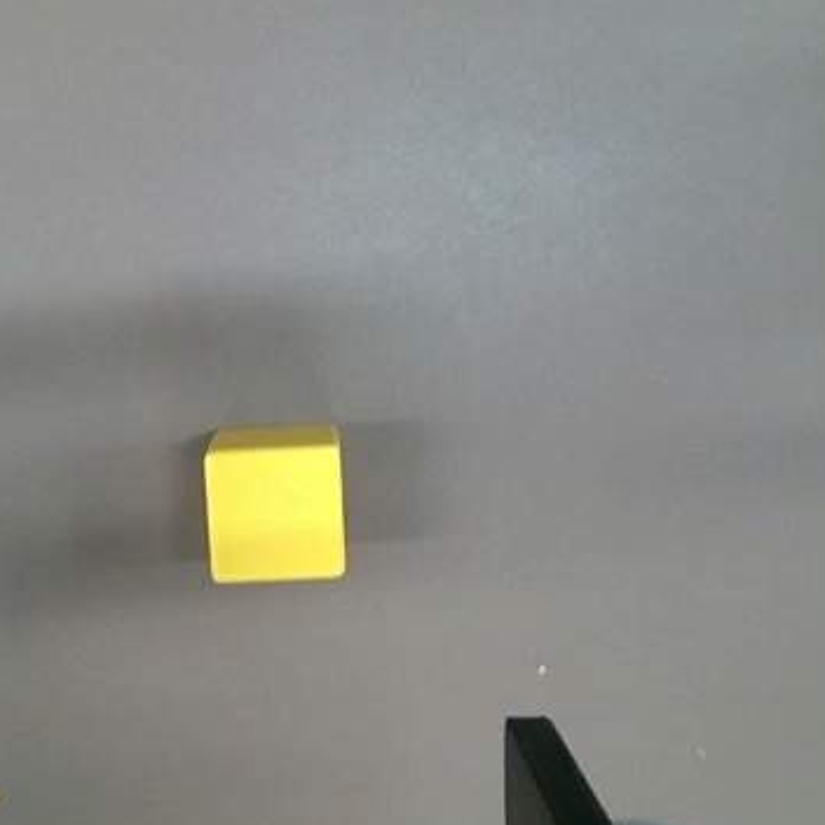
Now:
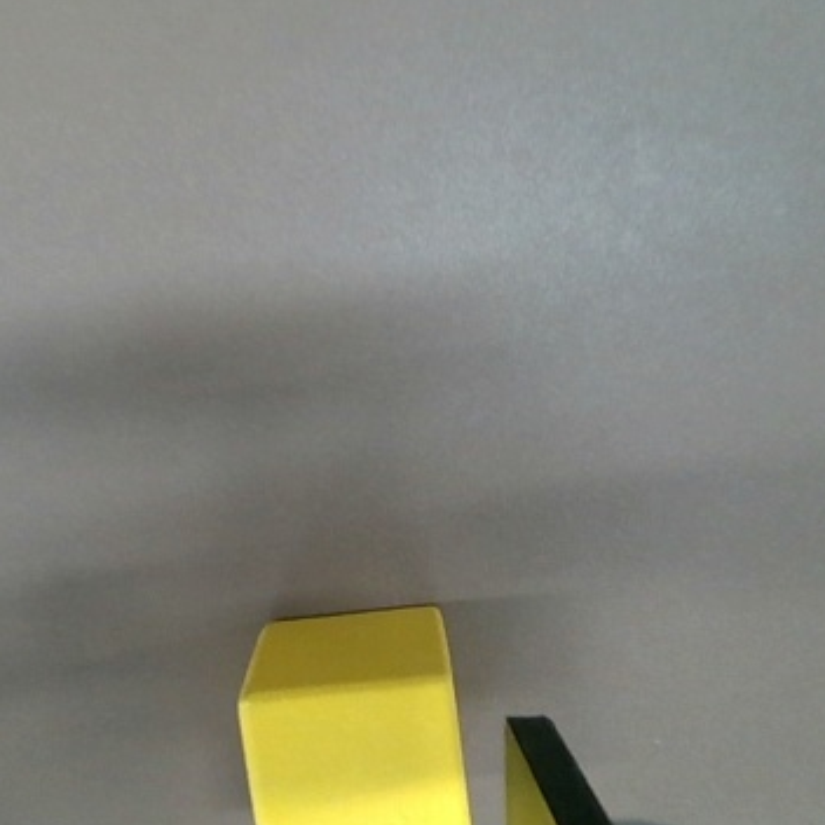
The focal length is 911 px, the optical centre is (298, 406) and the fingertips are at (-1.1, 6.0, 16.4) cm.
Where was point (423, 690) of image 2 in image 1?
[320, 452]
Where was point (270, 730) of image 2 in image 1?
[222, 473]
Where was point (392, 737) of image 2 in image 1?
[299, 483]
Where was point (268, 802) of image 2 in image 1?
[218, 522]
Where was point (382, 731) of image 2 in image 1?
[294, 477]
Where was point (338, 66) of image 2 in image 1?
[298, 59]
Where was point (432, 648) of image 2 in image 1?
[328, 434]
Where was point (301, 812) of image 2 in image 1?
[239, 530]
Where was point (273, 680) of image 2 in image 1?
[225, 446]
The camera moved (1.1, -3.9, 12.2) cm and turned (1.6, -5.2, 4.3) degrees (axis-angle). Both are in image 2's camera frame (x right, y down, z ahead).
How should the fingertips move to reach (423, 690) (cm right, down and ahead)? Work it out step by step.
Same point in image 1: (320, 452)
Lens distortion: small
Corrected for the turn = (320, 452) rotated by (-1.6, 5.2, -4.3) degrees = (408, 473)
Disparity in y = 473 − 690 = -217 px
Pixels from centre = 473 − 406 = 67 px
Depth = (focal length × move down − pixels from centre × move ahead) / disparity = (911 × (-3.9) − 67 × 12.2) / (-217) = (-3552.9 − 817.4) / (-217) = -4370.3 / (-217) = 20.1 cm
Right of the camera = (x − centre x) × depth / focal length = (423 − 298) × 20.1 / 911 = 2.8 cm
Down from the camera = (y − centre y) × depth / focal length = (690 − 406) × 20.1 / 911 = 6.3 cm
Offset = (right, down, depth) − fingertips = (2.8, 6.3, 20.1) − (-1.1, 6.0, 16.4) = (3.9, 0.3, 3.7) cm
Between the fingers? no
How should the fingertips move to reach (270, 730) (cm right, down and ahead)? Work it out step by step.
Same point in image 1: (222, 473)
Lens distortion: small
Corrected for the turn = (222, 473) rotated by (-1.6, 5.2, -4.3) degrees = (311, 501)
Disparity in y = 501 − 730 = -229 px
Pixels from centre = 501 − 406 = 95 px
Depth = (focal length × move down − pixels from centre × move ahead) / disparity = (911 × (-3.9) − 95 × 12.2) / (-229) = (-3552.9 − 1159) / (-229) = -4711.9 / (-229) = 20.6 cm
Right of the camera = (x − centre x) × depth / focal length = (270 − 298) × 20.6 / 911 = -0.6 cm
Down from the camera = (y − centre y) × depth / focal length = (730 − 406) × 20.6 / 911 = 7.3 cm
Offset = (right, down, depth) − fingertips = (-0.6, 7.3, 20.6) − (-1.1, 6.0, 16.4) = (0.5, 1.3, 4.2) cm
Between the fingers? no
